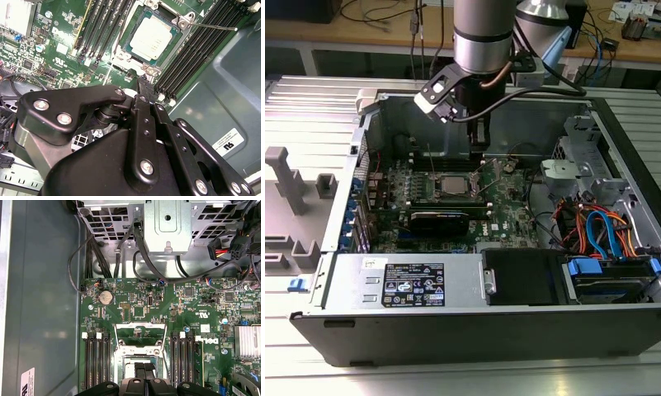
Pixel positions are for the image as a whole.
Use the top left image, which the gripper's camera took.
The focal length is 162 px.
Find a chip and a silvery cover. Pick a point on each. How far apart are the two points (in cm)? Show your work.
Chip: at (153, 36), depth ≈ 19.8 cm
Silvery cover: at (183, 19), depth ≈ 19.0 cm
Difference across the image ≈ 3.9 cm
Depth difference = 19.8 - 19.0 = 0.8 cm
Straight-line distance = √(difference across the image² + depth difference²) = √(3.9² + 0.8²) = 4.0 cm
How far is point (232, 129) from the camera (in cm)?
15.6
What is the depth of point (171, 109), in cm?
26.6
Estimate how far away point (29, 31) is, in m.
0.197
